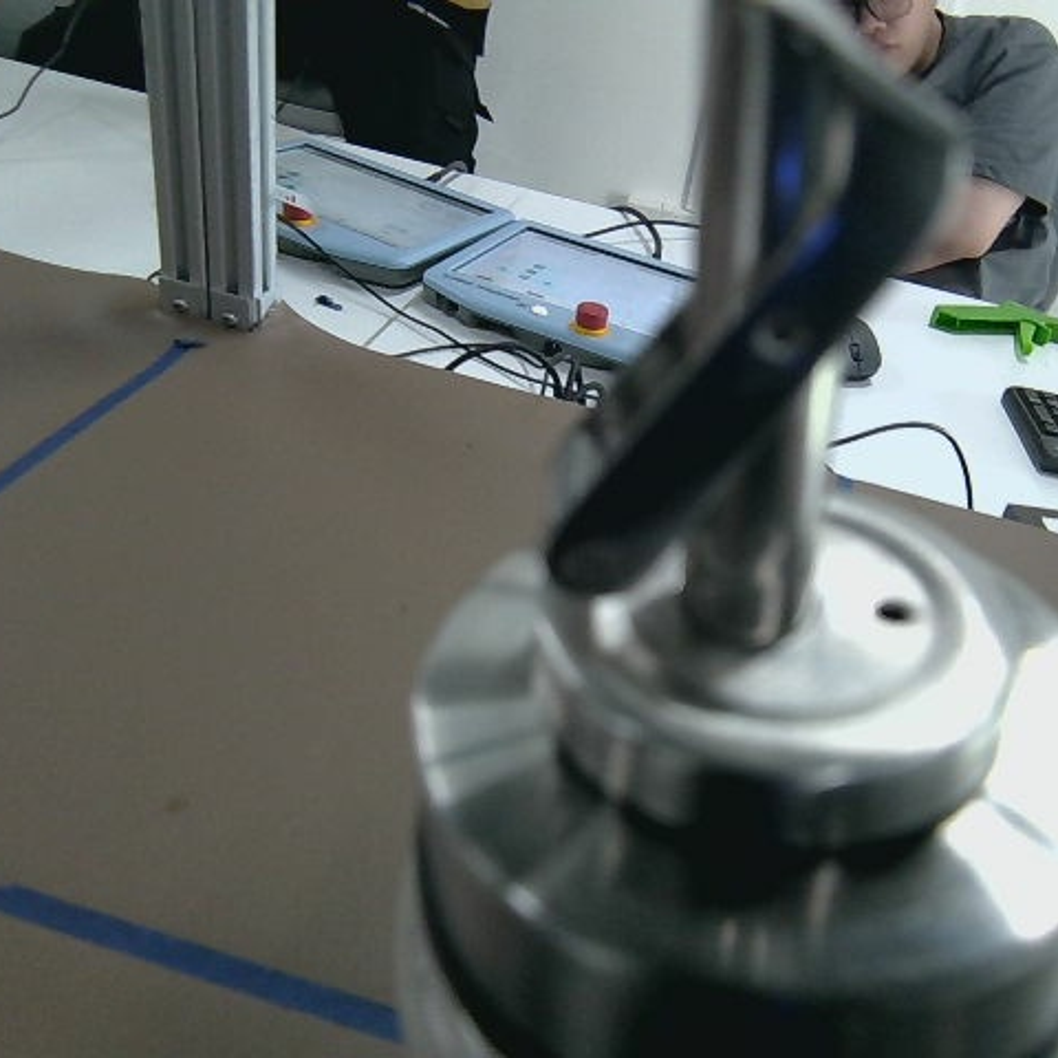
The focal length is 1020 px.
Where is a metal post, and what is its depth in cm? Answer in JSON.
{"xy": [208, 153], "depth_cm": 56.9}
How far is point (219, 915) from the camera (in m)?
0.325
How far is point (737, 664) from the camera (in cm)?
13.3
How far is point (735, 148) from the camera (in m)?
0.111
